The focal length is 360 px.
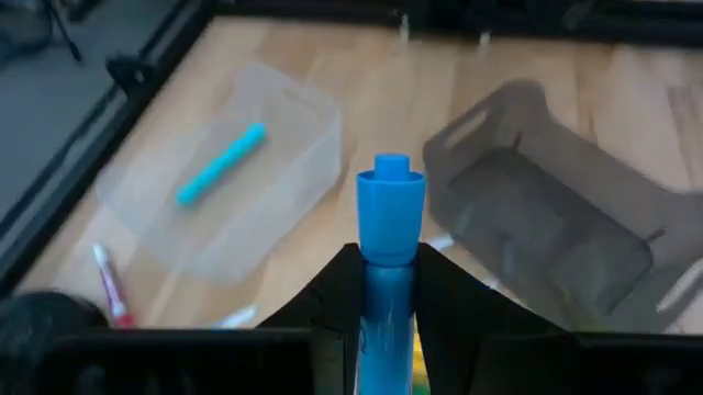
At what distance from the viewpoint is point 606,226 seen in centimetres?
32.0

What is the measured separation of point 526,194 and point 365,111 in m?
0.202

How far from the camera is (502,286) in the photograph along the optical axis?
0.302 metres

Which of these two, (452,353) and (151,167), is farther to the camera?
(151,167)

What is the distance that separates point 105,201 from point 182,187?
8.8cm

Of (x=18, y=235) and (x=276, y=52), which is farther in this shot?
(x=276, y=52)

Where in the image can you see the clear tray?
(237, 165)

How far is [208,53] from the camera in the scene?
51.2 cm

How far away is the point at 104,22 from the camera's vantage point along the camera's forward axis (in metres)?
2.087

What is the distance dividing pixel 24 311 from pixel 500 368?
1.302ft

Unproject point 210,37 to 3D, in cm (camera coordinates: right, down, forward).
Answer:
(-21.6, -24.5, 53.0)

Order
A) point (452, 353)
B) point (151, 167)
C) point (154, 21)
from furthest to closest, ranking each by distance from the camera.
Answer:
point (154, 21) > point (151, 167) > point (452, 353)

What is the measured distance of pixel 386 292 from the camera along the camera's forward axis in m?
0.091

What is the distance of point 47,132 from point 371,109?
6.255ft

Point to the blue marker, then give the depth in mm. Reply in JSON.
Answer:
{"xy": [389, 237], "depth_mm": 88}

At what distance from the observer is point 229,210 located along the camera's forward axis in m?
0.371

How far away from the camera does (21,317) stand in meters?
0.299

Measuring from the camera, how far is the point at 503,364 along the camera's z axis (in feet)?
0.181

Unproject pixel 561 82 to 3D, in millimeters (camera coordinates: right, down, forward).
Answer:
(246, -141, 419)
